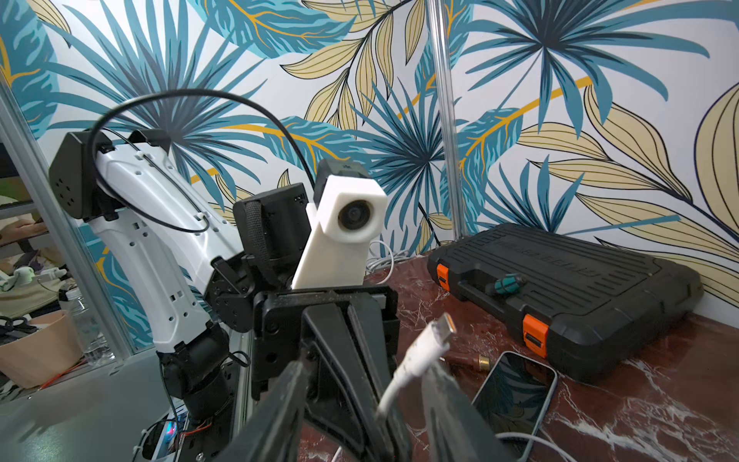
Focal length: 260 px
### Hey, which is nearer the camera, point <207, 132> or point <642, 57>?
Point <642, 57>

### what's the real distance point <642, 57> to point <535, 389>
512 mm

### Point <365, 304> or point <465, 111>, which one's closer?
Point <365, 304>

### Which one's further back, point <525, 165> or point <535, 389>?
Point <525, 165>

### How far off is point <622, 430> from whoever took this picture?
303 mm

### Not the pixel distance, the real one: how far is point <622, 430> from point <465, 111>?
728 mm

